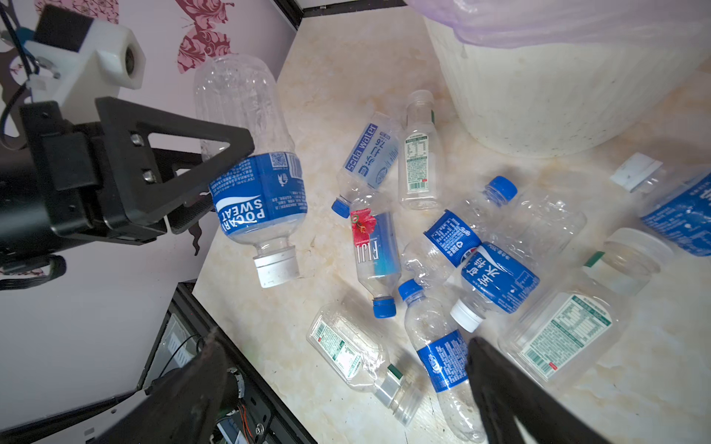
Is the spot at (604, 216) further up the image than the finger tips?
yes
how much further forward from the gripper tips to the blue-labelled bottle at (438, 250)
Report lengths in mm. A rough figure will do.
185 mm
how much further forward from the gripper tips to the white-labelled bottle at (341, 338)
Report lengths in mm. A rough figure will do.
162 mm
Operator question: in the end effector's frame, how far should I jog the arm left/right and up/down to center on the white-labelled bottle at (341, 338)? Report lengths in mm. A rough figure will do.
1 mm left, then 203 mm down
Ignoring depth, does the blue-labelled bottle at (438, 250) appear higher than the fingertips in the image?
yes
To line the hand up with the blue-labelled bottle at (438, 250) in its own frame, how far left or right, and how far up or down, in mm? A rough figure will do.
115 mm right, then 87 mm down
